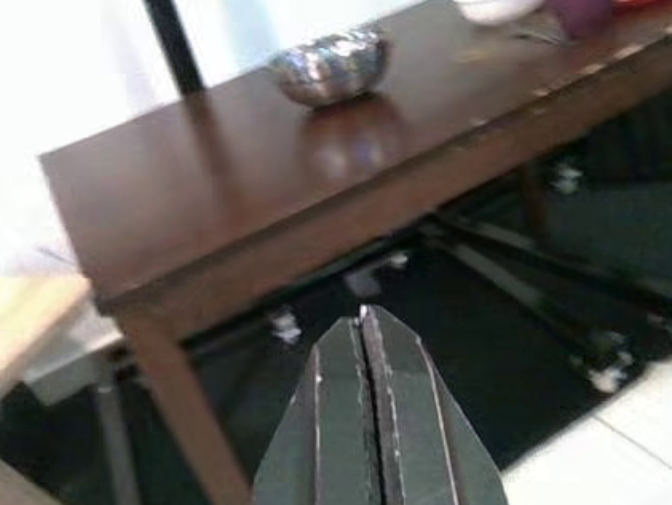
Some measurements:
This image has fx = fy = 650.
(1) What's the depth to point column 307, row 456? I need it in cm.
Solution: 7.8 cm
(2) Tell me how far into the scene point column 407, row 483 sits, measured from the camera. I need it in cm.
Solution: 7.2 cm
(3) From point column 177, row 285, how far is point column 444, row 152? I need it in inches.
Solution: 10.6 in
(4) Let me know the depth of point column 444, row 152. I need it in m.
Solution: 0.608 m
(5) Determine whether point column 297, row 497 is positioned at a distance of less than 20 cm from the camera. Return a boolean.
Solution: true
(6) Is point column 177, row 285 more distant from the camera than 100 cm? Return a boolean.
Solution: false
